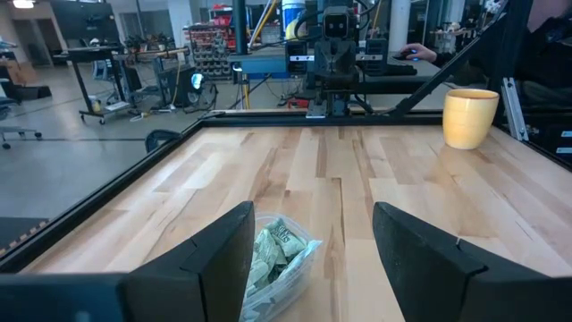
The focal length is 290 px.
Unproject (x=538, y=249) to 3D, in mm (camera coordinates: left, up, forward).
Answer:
(-221, -76, 253)

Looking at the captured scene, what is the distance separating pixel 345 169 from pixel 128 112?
3.181 meters

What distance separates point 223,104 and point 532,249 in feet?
9.493

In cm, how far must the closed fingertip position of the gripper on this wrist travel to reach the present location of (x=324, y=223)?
19.8

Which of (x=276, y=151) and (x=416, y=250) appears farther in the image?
(x=276, y=151)

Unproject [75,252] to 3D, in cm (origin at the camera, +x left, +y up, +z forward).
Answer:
(21.2, -8.9, 28.6)

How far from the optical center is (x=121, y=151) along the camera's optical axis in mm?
2231

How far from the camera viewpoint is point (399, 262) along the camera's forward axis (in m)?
0.085

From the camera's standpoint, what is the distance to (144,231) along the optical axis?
0.306 meters

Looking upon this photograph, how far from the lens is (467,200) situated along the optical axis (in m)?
0.317

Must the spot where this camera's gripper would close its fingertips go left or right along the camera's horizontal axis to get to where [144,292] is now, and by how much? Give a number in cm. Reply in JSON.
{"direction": "left", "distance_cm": 2.9}

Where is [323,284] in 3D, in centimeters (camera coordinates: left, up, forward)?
(-2.9, -10.0, 23.8)

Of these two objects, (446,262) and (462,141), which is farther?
(462,141)

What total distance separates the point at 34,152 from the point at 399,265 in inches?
120.58

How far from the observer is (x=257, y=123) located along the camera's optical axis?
56.1 centimetres

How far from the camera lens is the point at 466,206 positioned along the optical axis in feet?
1.015

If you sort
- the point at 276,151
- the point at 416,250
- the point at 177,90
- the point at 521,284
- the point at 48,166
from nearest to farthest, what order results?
the point at 521,284 → the point at 416,250 → the point at 276,151 → the point at 48,166 → the point at 177,90

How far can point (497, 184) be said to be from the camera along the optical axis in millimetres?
336

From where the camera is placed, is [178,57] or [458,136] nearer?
[458,136]

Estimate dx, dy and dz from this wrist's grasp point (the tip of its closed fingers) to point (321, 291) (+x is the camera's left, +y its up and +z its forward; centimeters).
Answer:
(-1.6, -8.4, 12.4)

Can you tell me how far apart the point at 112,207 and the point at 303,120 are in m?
0.354

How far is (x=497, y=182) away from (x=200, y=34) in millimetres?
3310

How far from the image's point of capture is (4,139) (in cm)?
257.4

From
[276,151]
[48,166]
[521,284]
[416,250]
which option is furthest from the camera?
[48,166]

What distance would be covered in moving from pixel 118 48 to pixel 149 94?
0.525m

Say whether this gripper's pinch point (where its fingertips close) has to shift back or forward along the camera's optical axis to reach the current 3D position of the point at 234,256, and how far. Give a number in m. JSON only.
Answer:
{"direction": "back", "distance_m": 0.032}

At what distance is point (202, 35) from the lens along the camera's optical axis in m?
3.091
